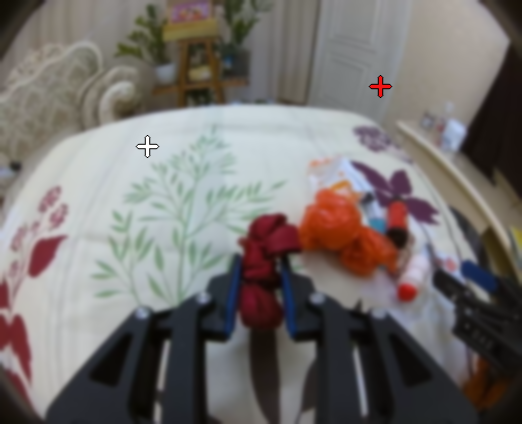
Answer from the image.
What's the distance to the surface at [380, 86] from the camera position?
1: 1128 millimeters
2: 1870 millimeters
1
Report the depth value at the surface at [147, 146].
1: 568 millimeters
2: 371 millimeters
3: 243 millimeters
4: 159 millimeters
3
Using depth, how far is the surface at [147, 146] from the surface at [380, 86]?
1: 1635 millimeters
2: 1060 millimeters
1
